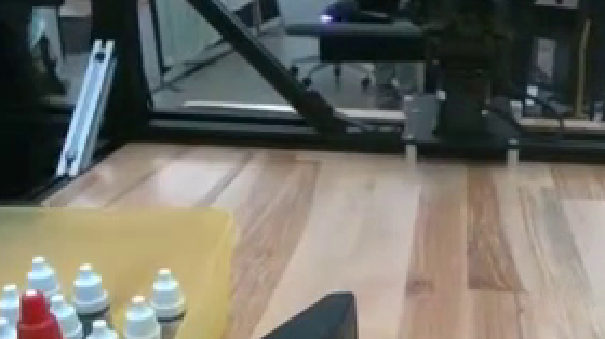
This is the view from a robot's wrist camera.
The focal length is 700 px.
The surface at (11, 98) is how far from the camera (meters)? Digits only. 0.854
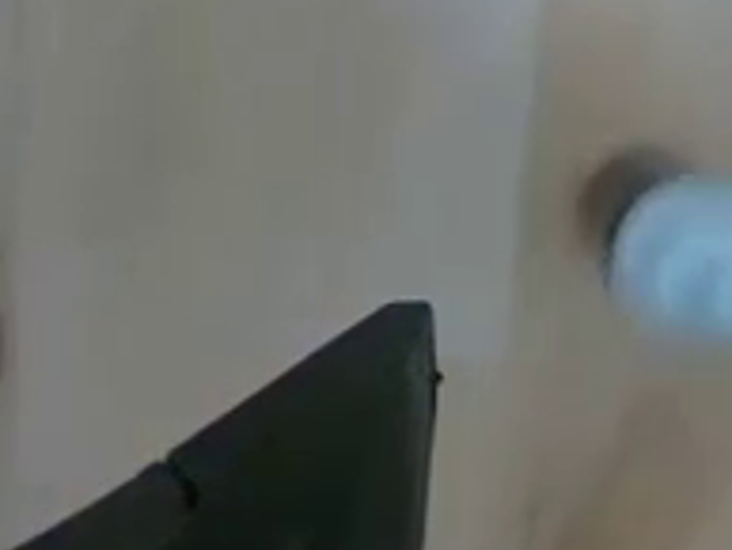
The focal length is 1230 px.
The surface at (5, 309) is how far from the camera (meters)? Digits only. 0.185
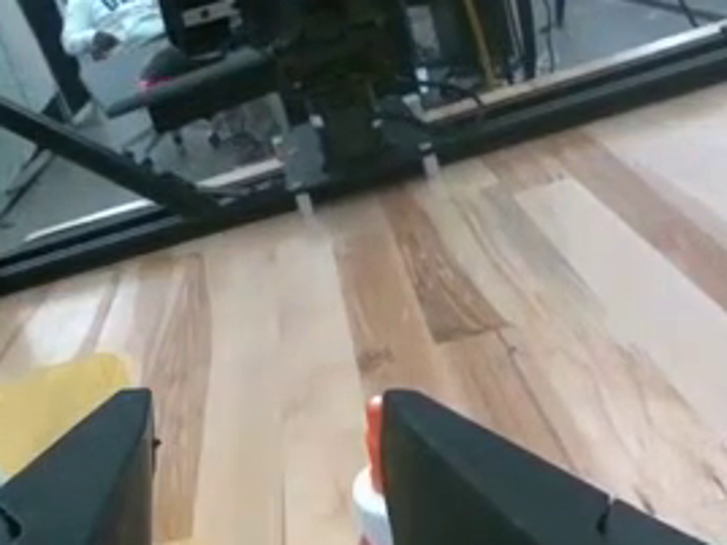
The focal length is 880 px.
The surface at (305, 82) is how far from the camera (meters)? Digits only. 0.740
